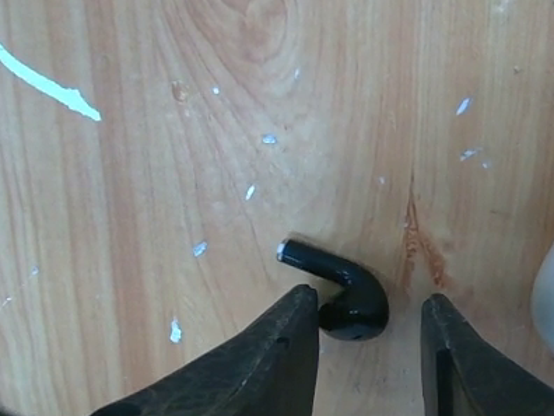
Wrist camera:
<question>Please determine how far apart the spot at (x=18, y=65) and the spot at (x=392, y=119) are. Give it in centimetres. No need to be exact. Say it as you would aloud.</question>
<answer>nine centimetres</answer>
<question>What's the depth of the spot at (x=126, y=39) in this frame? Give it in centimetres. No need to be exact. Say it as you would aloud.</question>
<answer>fourteen centimetres</answer>
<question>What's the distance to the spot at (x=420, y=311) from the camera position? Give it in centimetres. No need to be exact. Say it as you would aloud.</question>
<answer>fifteen centimetres</answer>
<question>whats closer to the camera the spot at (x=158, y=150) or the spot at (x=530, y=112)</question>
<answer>the spot at (x=530, y=112)</answer>
